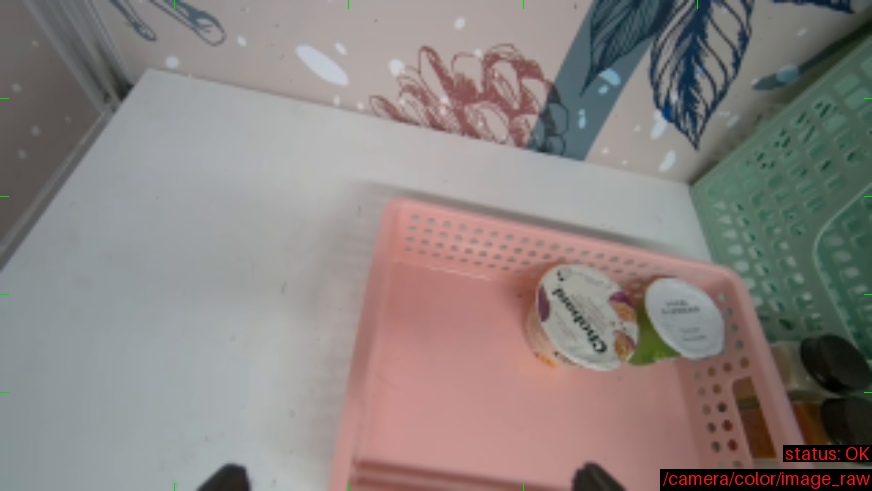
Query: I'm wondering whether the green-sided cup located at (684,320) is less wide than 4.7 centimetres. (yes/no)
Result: no
